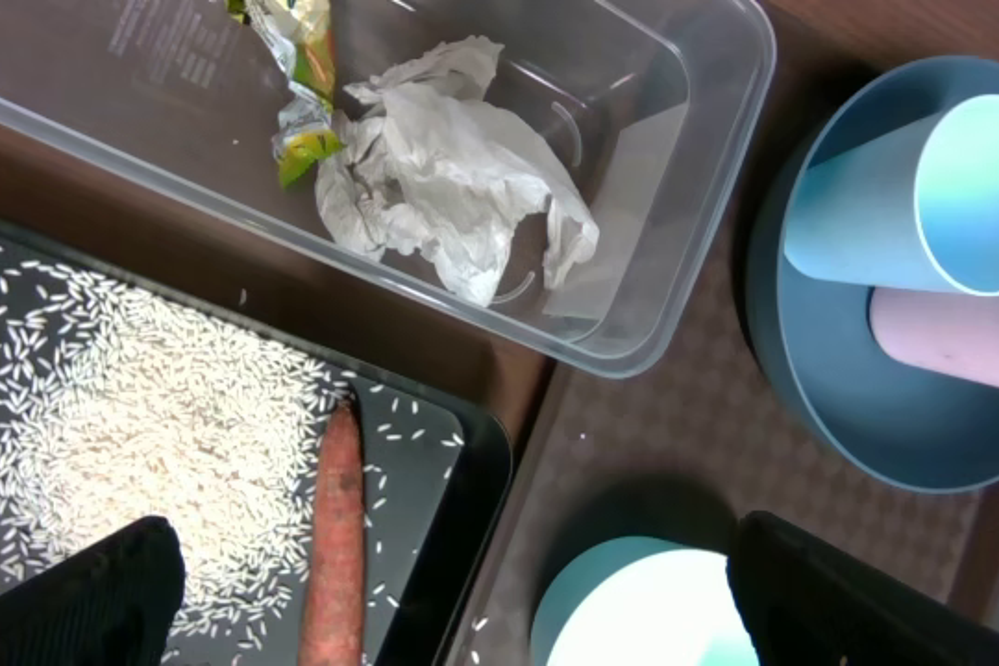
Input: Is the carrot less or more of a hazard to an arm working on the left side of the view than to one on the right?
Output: more
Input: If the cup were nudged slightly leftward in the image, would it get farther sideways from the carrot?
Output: no
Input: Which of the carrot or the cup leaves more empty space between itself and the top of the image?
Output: the carrot
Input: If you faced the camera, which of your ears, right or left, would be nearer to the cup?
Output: left
